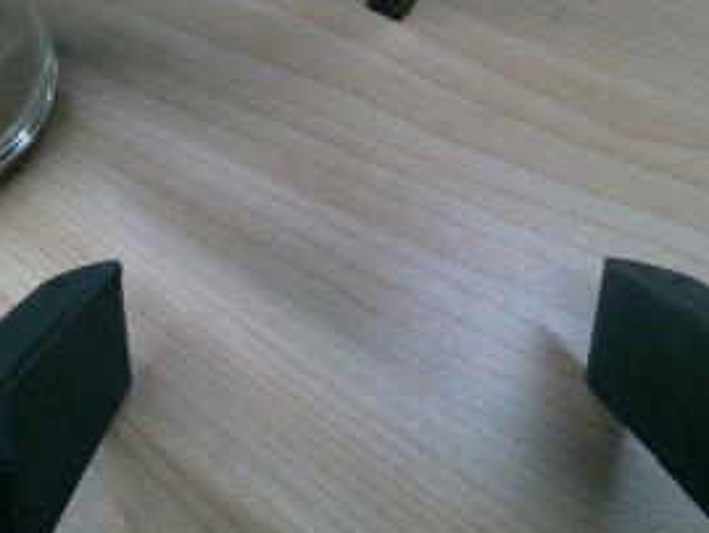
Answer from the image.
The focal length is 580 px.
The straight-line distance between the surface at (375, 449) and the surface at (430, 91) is 0.081 m.
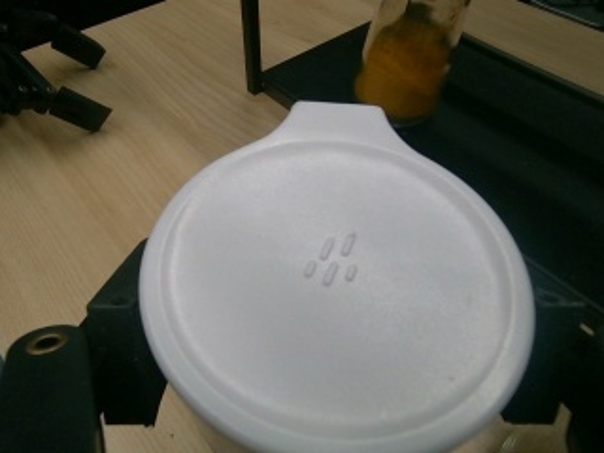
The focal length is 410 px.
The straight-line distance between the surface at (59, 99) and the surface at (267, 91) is 0.163 m.
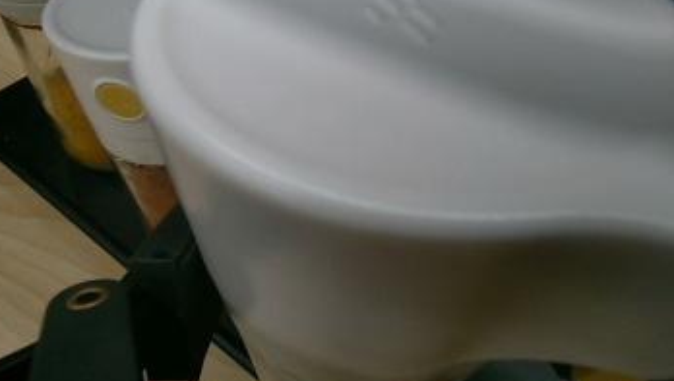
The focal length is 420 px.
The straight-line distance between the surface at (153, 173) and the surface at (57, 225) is 0.129 m.
